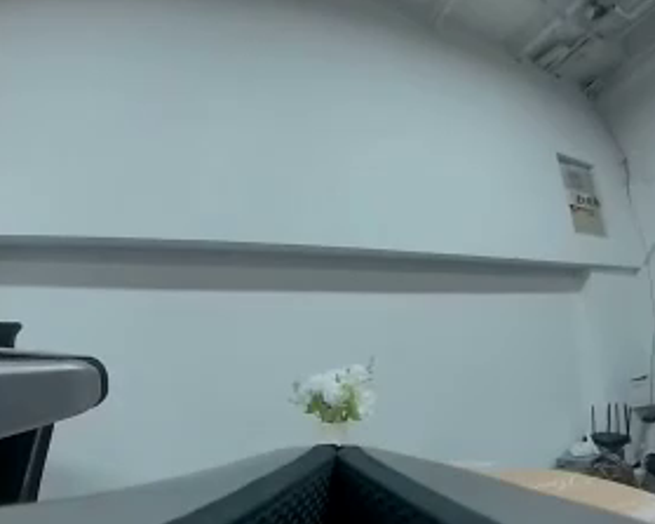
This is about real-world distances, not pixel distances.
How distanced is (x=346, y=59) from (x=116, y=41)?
107.5 centimetres

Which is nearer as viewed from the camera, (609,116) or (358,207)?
(358,207)

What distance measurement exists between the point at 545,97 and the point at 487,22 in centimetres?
68.2

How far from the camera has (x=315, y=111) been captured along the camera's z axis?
1.512 metres

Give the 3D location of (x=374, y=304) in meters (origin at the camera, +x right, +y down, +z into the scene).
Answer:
(0.199, 0.179, 1.491)

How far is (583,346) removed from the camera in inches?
73.34

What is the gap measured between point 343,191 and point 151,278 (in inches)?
32.10

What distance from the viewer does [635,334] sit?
6.520ft

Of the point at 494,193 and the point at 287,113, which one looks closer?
the point at 287,113

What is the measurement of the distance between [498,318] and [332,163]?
3.717 ft

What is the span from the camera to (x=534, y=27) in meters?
2.060

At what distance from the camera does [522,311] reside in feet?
5.778

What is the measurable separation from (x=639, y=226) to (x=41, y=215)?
358.1 centimetres

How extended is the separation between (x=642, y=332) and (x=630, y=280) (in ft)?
1.288

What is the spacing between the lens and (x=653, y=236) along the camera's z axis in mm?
2070

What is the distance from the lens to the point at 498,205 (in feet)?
5.634

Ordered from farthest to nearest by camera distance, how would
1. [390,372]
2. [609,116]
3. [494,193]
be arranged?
[609,116] > [494,193] > [390,372]

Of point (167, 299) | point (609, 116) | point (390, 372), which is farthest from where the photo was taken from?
point (609, 116)

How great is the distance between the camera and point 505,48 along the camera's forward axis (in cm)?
221.5

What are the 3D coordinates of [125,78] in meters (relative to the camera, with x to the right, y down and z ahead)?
(-0.835, -0.758, 1.290)

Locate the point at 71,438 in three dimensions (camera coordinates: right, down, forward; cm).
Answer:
(-88.1, 58.6, 99.4)

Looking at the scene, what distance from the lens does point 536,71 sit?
2273 mm

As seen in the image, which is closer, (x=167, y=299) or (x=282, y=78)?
(x=167, y=299)
